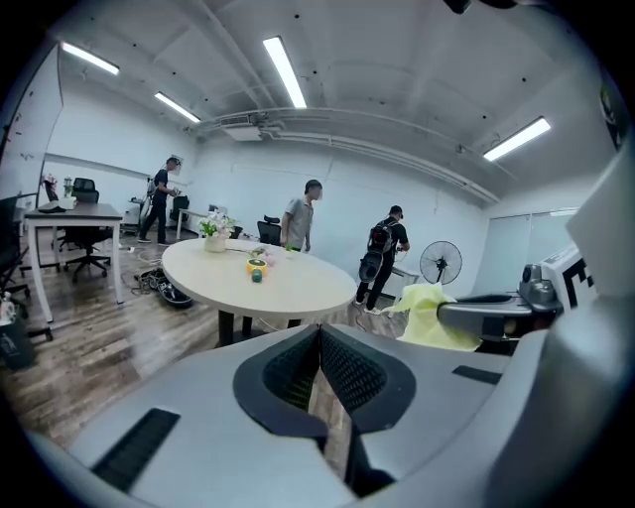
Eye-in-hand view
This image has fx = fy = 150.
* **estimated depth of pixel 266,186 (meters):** 3.44
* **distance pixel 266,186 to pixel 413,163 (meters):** 3.36
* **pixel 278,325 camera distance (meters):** 1.40
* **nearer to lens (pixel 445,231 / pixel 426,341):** pixel 426,341
